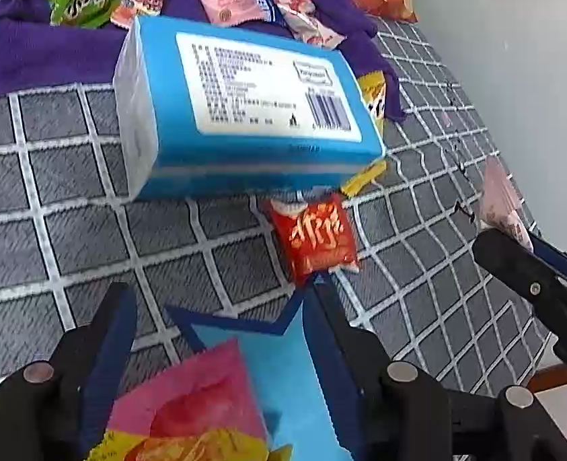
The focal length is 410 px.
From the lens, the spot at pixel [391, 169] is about 14.0 inches away.
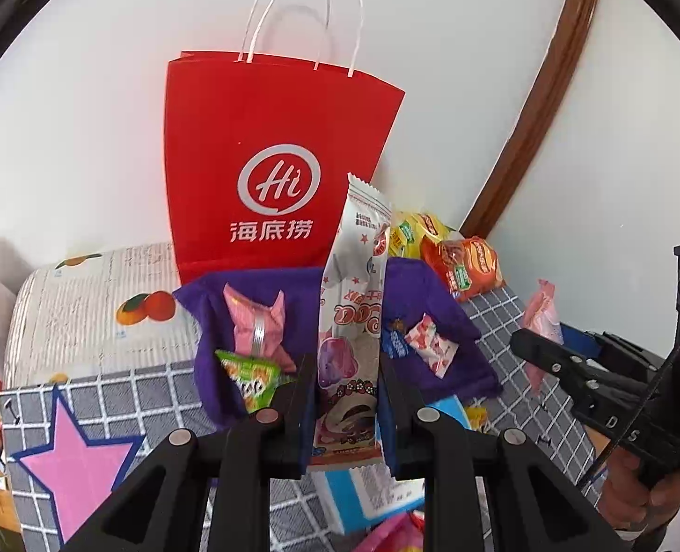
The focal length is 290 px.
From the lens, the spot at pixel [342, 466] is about 4.0 inches away.
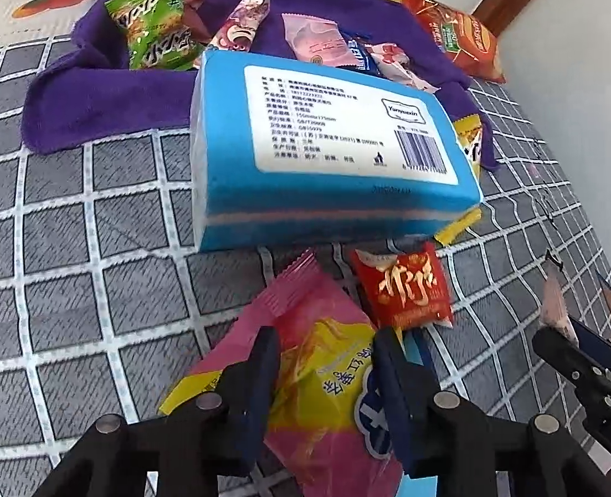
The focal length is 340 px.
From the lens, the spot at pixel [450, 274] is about 8.7 inches away.
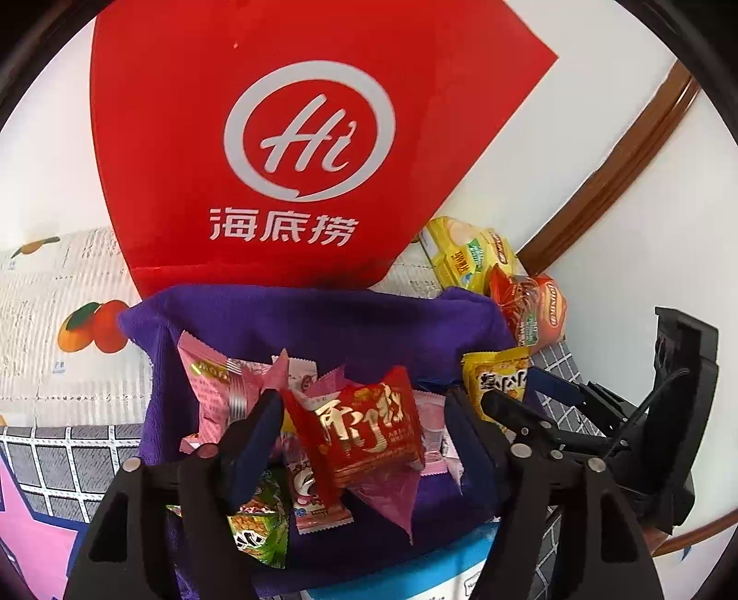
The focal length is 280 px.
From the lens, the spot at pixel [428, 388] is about 9.4 inches away.
